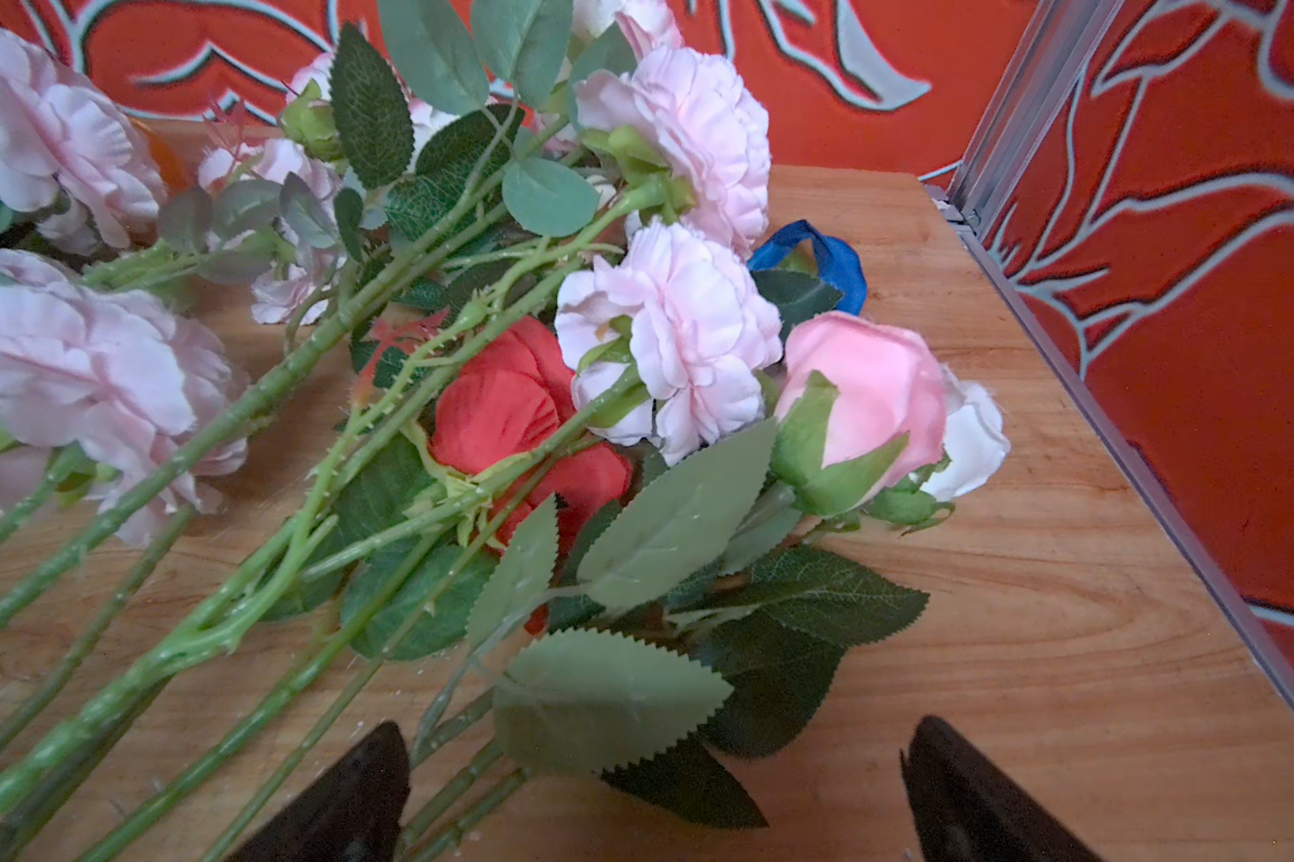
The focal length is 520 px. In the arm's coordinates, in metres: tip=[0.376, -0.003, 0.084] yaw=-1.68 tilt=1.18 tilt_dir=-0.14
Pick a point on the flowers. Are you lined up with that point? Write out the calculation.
Flowers: pixel (660, 361)
Going straight down, the gripper lands at: (640, 795)
Gap right in the picture ≈ 0.002 m
Gap up in the picture ≈ 0.087 m
Picture right, in the arm's axes = (cos(yaw), sin(yaw)) = (cos(-1.68), sin(-1.68)) = (-0.109, -0.994)
Picture up, in the arm's axes = (-sin(yaw), cos(yaw)) = (0.994, -0.109)
Move = gap right * picture right + gap up * picture up = 0.002 * (-0.109, -0.994) + 0.087 * (0.994, -0.109) = (0.086, -0.011) m
Target = tip + move = (0.376, -0.003) + (0.086, -0.011) = (0.462, -0.014) m
Distance to move = sqrt(0.086^2 + (-0.011)^2) = 0.087 m
Lined up (within 0.02 m)? 0.087 >= 0.02, so no
